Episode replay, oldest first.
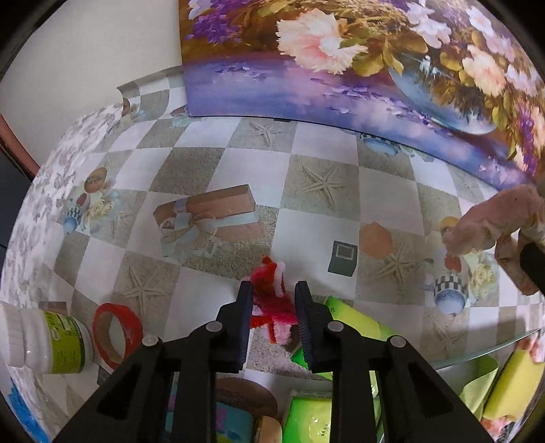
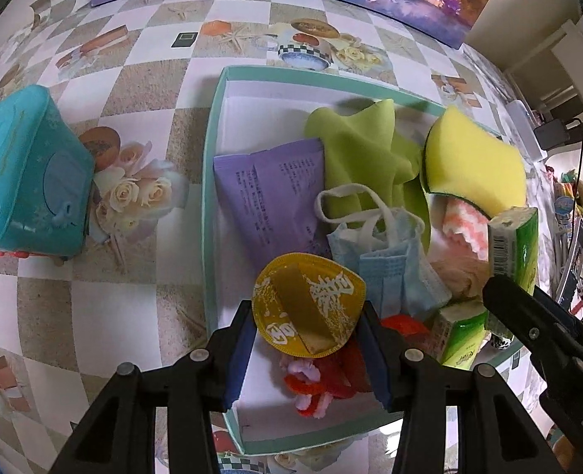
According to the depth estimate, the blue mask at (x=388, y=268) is 5 inches from the camera.
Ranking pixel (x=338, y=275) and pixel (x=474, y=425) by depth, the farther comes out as pixel (x=338, y=275).
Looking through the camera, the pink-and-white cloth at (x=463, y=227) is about 6 inches away.
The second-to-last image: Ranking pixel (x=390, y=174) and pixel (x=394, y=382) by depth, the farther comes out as pixel (x=390, y=174).
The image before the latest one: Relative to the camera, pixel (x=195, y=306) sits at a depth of 6 inches.
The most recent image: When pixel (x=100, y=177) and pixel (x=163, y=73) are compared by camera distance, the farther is pixel (x=163, y=73).
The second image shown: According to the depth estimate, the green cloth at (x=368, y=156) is 5 inches from the camera.
